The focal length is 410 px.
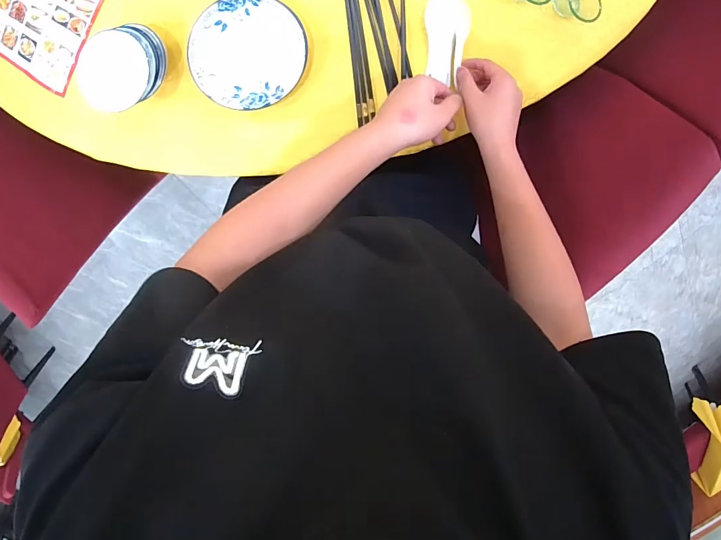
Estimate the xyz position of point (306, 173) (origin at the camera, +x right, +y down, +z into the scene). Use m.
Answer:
(-0.050, -0.090, 0.376)

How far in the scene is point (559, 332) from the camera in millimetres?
376

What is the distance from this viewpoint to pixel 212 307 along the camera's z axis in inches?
10.92

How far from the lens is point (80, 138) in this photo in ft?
1.777

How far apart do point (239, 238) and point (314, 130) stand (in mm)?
276

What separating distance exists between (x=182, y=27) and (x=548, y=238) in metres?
0.543

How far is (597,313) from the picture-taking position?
168.2cm

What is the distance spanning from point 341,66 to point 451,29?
0.517 ft

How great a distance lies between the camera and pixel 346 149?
39.0 centimetres

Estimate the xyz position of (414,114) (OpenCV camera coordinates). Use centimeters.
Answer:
(5.9, -16.3, 41.0)

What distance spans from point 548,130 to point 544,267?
24.6 cm

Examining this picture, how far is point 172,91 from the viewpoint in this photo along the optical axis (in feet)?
1.687

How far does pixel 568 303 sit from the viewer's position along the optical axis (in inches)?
15.12

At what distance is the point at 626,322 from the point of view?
1650mm

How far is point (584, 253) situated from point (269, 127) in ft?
1.514

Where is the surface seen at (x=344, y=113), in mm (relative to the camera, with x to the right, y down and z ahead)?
(-20, -219, 546)

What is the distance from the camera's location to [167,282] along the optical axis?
32.0 centimetres

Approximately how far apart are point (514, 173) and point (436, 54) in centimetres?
20.2
